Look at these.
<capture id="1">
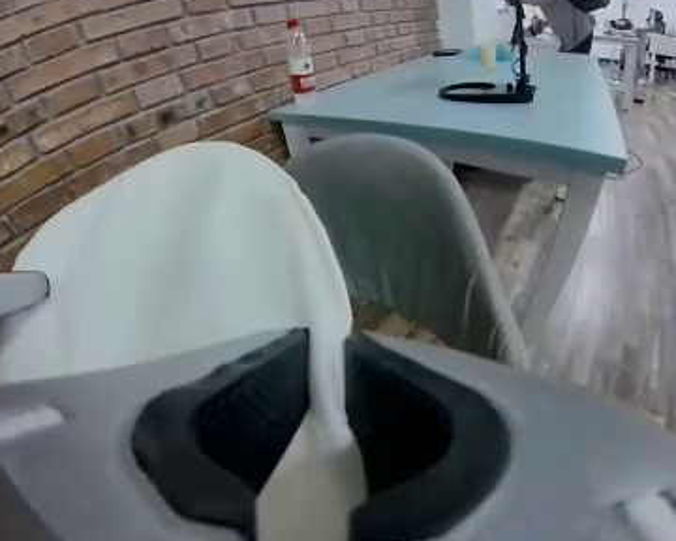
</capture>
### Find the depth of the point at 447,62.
Looks like 34.0 in.

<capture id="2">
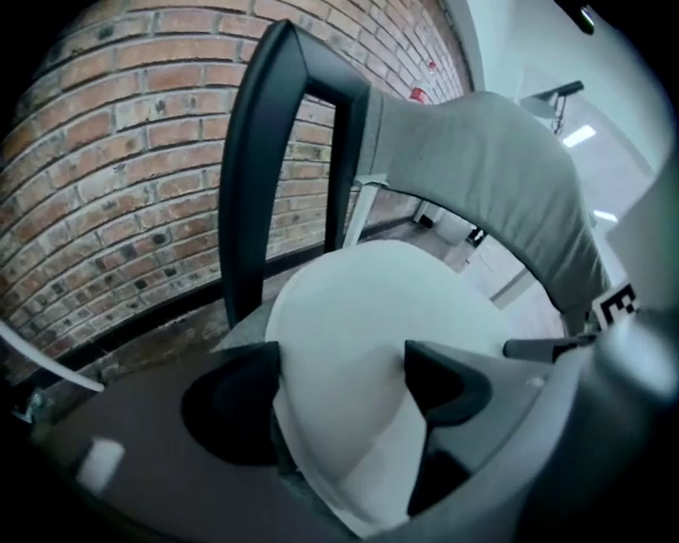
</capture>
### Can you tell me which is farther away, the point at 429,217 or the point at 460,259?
The point at 429,217 is the more distant one.

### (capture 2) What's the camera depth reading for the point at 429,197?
It's roughly 9.3 in from the lens.

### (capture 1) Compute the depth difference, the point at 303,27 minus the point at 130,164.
Around 5.0 in deeper.

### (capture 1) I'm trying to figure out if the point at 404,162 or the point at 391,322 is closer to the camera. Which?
Pretty sure it's the point at 404,162.

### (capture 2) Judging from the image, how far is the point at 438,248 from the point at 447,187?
Best guess: 53.0 in.

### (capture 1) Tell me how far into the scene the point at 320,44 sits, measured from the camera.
It's roughly 27.9 in from the lens.

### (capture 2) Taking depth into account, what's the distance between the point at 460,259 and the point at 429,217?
Straight line: 21.9 in.

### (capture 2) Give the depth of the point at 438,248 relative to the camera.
The point at 438,248 sits about 53.2 in away.

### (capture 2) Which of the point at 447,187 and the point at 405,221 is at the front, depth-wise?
I'd say the point at 447,187.

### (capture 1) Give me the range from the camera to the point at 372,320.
42.8 in.

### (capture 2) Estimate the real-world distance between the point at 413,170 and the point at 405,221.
Approximately 54.6 in.

